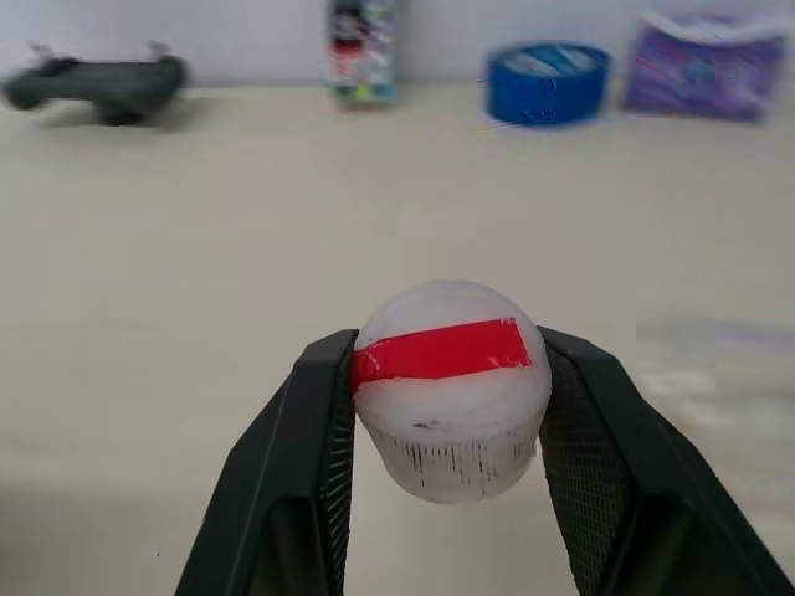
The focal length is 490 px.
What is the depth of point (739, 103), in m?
0.425
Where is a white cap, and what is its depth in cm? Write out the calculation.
Pixel: (450, 386)
Opposite edges: (353, 392), (550, 392)
Apparent span = 550 - 353 = 197 px
Real span ~ 3.2 cm
Distance = focal length * real span / apparent span = 490 * 3.2 / 197 = 8.0 cm
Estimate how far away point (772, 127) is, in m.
0.440
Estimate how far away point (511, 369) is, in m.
0.076
